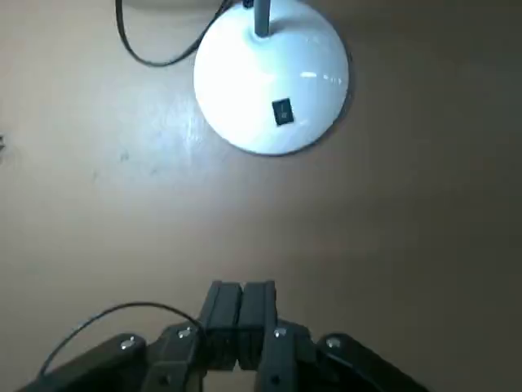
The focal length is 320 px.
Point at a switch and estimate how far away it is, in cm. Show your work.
Pixel: (283, 112)
Edge pixels: (280, 100), (285, 123)
Span in the image = √((285 − 280)² + (123 − 100)²) = 24 px
True span ≈ 2.1 cm
Depth = focal length × true span ÷ span in the image = 320 × 2.1 ÷ 24 = 28.0 cm
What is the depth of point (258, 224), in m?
0.304
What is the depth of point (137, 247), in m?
0.306
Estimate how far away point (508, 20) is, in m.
0.288
